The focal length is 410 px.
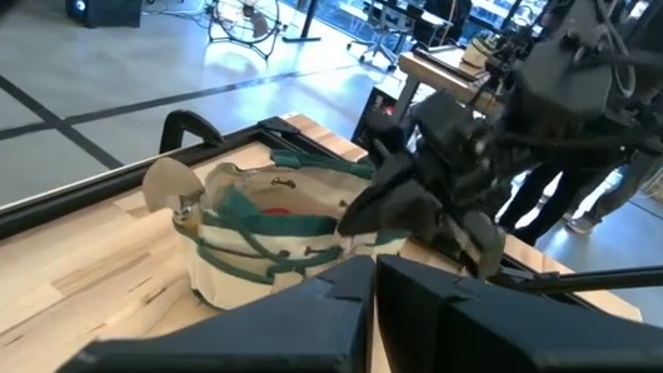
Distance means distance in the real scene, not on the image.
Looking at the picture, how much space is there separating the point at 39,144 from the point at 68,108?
0.366 metres

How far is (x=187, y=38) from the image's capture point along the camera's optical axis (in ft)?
11.358

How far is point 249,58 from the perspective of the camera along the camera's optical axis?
11.862ft

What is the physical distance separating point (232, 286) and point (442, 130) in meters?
0.225

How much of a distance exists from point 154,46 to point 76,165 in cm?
165.3

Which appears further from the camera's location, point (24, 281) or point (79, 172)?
point (79, 172)

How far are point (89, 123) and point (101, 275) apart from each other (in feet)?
6.408

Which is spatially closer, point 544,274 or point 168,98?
point 544,274

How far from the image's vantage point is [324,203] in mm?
428

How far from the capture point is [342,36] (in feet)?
15.828

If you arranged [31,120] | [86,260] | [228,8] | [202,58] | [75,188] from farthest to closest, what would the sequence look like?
[228,8] > [202,58] > [31,120] > [75,188] > [86,260]

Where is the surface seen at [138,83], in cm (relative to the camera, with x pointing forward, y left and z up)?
(254.6, 119.6, 63.7)

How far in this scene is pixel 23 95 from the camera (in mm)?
2035

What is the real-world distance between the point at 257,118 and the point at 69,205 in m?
2.350

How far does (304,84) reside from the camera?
3.568m

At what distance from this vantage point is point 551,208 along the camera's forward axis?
222.3cm

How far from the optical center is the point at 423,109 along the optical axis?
1.034 feet

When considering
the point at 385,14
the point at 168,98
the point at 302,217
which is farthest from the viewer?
the point at 385,14

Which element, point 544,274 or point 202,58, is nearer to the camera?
point 544,274

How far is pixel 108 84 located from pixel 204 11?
1.979 metres

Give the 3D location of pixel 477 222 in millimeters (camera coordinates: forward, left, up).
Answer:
(316, -115, -28)

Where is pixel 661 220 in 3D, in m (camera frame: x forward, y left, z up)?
(3.923, -3.282, -0.343)

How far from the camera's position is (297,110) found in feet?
10.027
